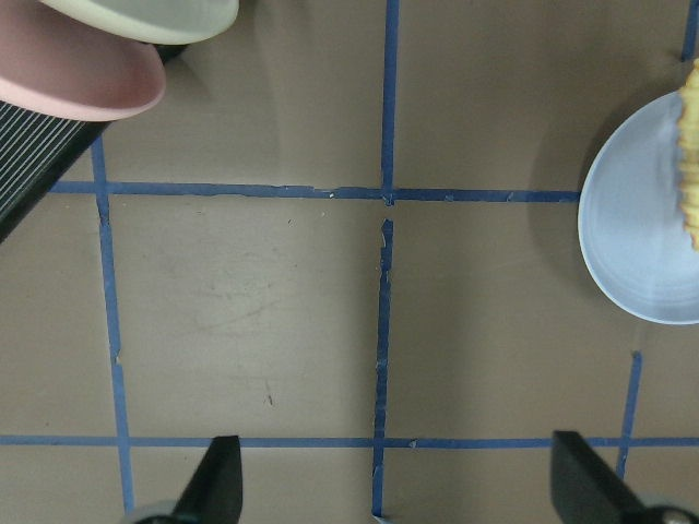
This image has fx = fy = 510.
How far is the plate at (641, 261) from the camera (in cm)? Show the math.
Real span ≈ 16.9 cm
Opposite edges: (624, 122), (647, 319)
Apparent span = √((647 - 624)² + (319 - 122)²) = 198 px
Depth = focal length × real span / apparent span = 510 × 16.9 / 198 = 43.5 cm
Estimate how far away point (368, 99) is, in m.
0.413
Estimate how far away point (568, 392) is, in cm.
47.8
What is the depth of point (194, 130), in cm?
41.4
